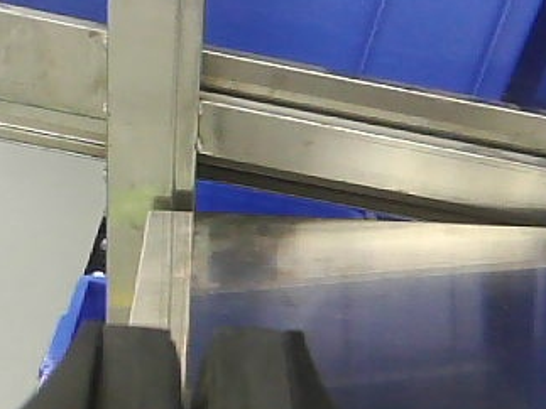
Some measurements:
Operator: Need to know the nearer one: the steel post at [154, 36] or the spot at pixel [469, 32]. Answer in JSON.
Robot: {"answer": "steel post at [154, 36]"}
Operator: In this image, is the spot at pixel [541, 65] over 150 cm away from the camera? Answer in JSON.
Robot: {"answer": false}
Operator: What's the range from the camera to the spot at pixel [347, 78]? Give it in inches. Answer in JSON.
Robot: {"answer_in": 24.0}
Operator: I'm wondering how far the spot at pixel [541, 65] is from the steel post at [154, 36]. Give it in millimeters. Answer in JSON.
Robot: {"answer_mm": 369}
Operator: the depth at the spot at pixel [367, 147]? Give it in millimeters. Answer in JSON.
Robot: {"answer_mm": 586}
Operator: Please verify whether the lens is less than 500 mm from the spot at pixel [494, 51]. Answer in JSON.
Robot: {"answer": false}
